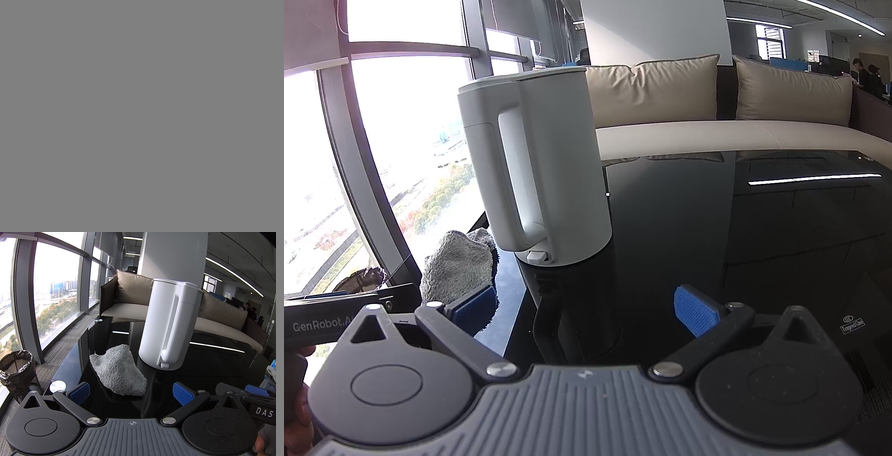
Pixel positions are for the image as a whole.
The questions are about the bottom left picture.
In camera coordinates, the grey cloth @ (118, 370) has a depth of 252 mm.
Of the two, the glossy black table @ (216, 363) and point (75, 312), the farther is point (75, 312).
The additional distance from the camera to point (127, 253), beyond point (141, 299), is 4313 mm.
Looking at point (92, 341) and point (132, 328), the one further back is point (132, 328).
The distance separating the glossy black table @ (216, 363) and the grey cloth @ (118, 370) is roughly 377 mm.
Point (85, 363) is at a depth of 323 mm.
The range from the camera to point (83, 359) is 335 mm.
